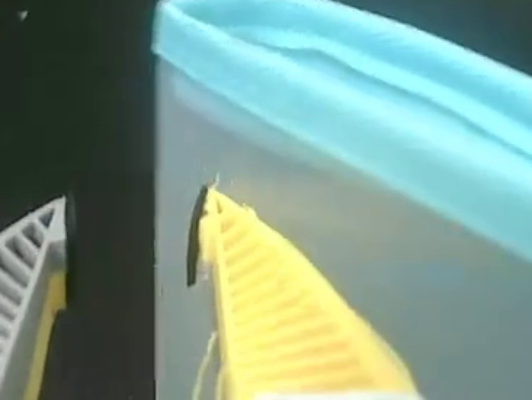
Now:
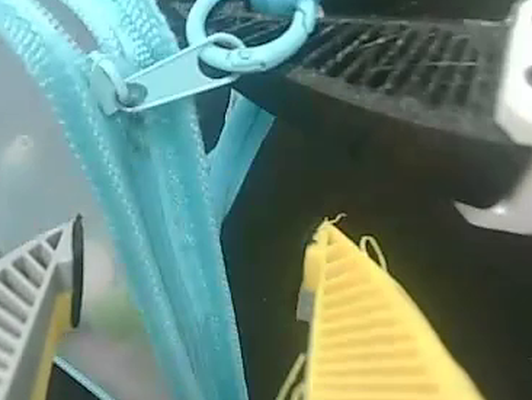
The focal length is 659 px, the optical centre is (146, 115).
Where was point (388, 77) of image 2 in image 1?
out of view
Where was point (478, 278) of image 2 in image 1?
out of view
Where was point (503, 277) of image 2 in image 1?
out of view
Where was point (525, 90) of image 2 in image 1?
out of view
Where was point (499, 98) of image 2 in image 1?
out of view
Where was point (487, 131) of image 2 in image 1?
out of view
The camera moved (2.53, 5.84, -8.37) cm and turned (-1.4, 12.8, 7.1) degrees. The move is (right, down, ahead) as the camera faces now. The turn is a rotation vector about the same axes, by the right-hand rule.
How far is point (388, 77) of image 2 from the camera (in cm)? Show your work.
Match in image 1: out of view, so can't triangulate
Depth ≈ 12.6 cm
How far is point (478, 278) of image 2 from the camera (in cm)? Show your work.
Match in image 1: out of view, so can't triangulate
Depth ≈ 37.6 cm
